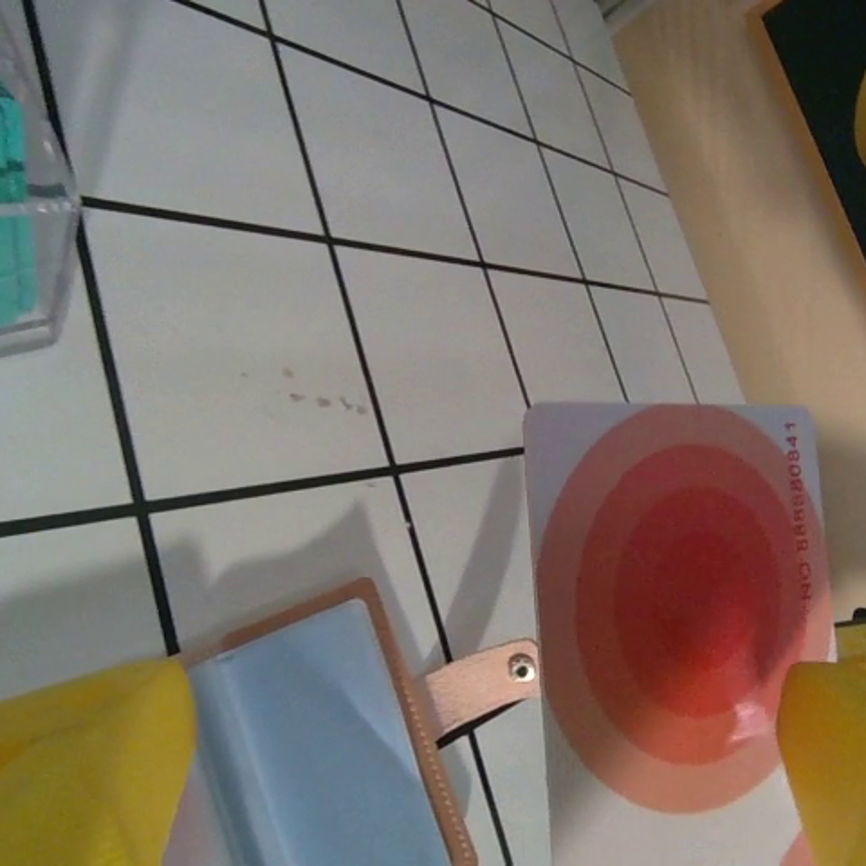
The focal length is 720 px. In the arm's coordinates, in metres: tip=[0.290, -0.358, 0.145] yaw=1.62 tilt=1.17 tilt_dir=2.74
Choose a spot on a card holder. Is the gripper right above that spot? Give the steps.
Card holder: pixel (305, 740)
Going straight down, the gripper lands at: (483, 696)
Gap right in the picture ≈ 0.057 m, ignoring height (the point only appears left of the landing spot because of the viewpoint)
Gap up in the picture ≈ 0.009 m, ignoring height (the point only appears below the landing spot because of the viewpoint)
Picture right, in the arm's axes = (cos(yaw), sin(yaw)) = (cos(1.62), sin(1.62)) = (-0.049, 0.999)
Picture up, in the arm's axes = (-sin(yaw), cos(yaw)) = (-0.999, -0.049)
Move = gap right · picture right + gap up · picture up = 0.057 · (-0.049, 0.999) + 0.009 · (-0.999, -0.049) = (-0.012, 0.057) m
New position = tip + move = (0.290, -0.358) + (-0.012, 0.057) = (0.278, -0.301) m
Distance to move = √((-0.012)² + 0.057²) = 0.058 m
Lined up (within 0.02 m)? 0.058 ≥ 0.02, so no
